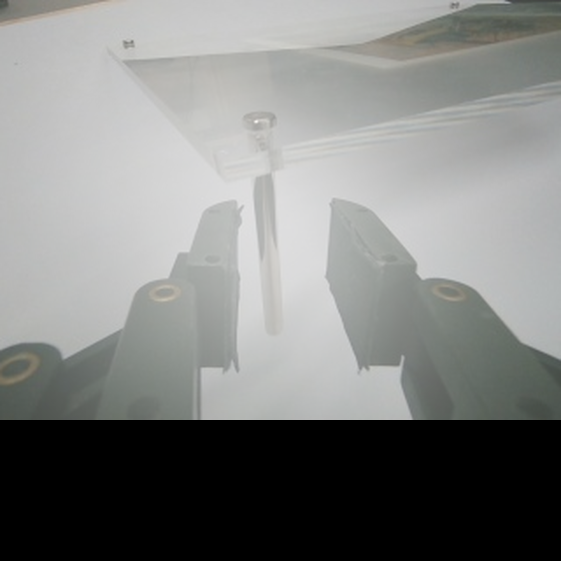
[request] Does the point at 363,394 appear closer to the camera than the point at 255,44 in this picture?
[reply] yes
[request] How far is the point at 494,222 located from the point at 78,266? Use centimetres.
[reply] 19.3
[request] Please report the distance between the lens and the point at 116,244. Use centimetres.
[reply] 15.7
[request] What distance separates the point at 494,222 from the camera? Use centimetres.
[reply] 19.4
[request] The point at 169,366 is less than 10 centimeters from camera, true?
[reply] yes
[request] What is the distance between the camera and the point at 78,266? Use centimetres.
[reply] 14.7
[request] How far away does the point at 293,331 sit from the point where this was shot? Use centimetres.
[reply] 14.2
